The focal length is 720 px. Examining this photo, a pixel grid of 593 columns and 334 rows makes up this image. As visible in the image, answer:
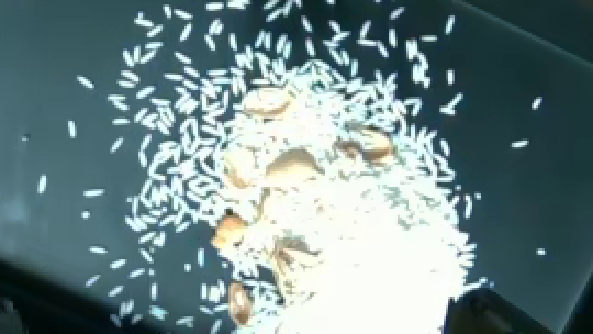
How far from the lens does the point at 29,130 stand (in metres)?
0.251

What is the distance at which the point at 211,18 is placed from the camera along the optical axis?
0.251m

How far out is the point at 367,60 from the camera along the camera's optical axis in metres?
0.260

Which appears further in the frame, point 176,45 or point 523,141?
point 523,141

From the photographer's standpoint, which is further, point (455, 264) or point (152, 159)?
point (455, 264)

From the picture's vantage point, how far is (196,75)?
10.00 inches

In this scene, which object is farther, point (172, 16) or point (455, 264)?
point (455, 264)

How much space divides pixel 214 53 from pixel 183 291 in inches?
3.48

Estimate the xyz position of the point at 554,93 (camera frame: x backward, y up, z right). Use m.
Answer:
(-0.271, 0.028, 0.095)

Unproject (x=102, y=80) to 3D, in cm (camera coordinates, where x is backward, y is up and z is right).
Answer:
(-25.1, 3.1, -7.0)

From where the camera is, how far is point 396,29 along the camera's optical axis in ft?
0.852

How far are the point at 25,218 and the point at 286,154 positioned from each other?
0.323 feet

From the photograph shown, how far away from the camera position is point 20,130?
0.251 m

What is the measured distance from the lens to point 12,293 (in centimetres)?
26.2

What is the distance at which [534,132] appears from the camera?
0.897 feet

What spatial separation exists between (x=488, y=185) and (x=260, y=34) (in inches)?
4.00

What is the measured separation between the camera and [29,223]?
0.846 ft

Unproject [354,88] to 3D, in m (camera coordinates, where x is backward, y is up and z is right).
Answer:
(-0.262, 0.029, 0.021)

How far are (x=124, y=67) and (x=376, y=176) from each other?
3.92 inches

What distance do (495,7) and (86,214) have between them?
0.543 ft

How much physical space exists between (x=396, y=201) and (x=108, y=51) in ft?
0.387
